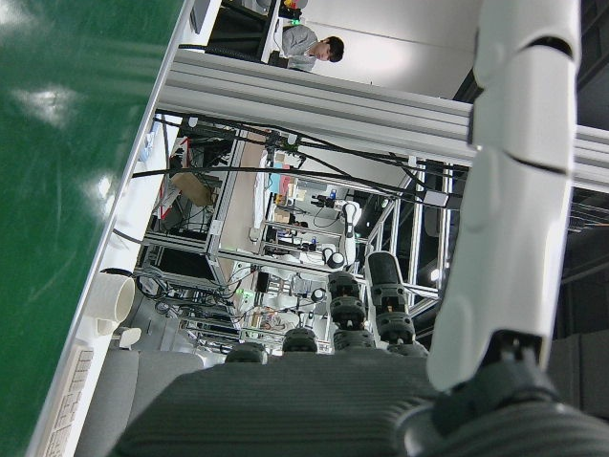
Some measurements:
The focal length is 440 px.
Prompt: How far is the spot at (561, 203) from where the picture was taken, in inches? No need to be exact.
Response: 3

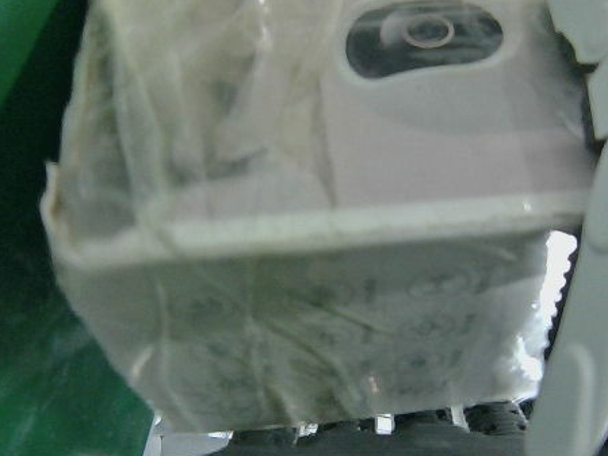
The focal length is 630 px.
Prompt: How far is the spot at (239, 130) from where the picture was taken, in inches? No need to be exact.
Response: 4

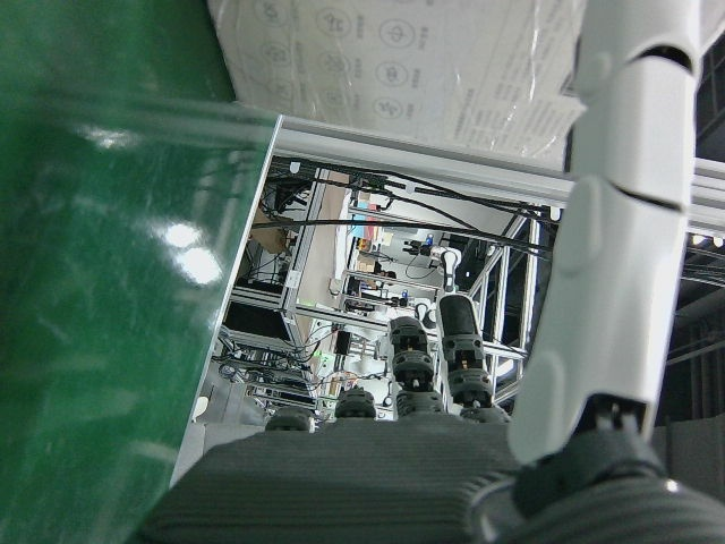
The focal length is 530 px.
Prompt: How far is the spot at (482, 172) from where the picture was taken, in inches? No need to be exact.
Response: 18

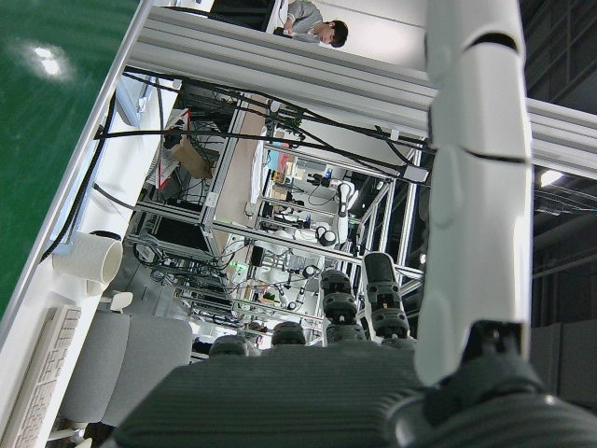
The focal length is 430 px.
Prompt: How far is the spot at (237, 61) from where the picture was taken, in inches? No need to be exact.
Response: 17

